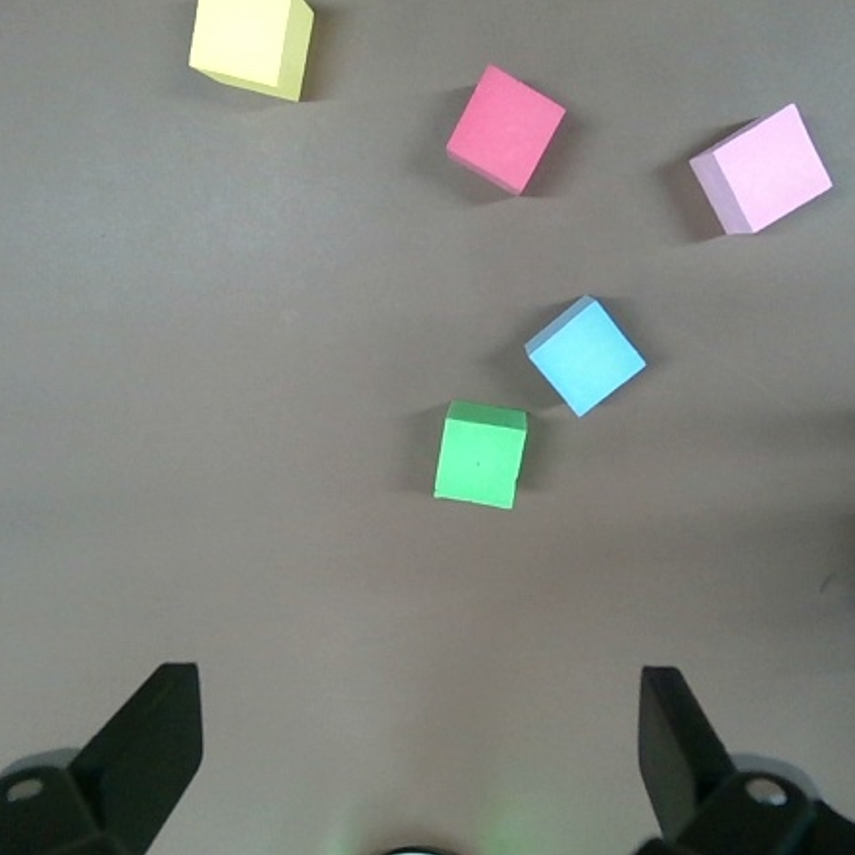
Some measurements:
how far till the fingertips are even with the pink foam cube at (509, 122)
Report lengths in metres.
0.351 metres
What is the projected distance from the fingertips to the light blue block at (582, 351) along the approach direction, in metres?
0.373 metres
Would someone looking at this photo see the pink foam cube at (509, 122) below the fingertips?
nope
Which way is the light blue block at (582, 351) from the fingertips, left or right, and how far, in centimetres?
right by 9.2 centimetres
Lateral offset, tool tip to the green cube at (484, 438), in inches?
right by 0.9 inches
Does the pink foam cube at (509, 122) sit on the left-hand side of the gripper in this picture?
nope
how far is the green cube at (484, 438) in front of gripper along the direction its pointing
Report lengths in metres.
0.384 metres
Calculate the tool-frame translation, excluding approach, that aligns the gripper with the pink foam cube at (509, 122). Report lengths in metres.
right by 0.038 metres / up by 0.235 metres
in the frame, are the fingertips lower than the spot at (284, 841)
nope
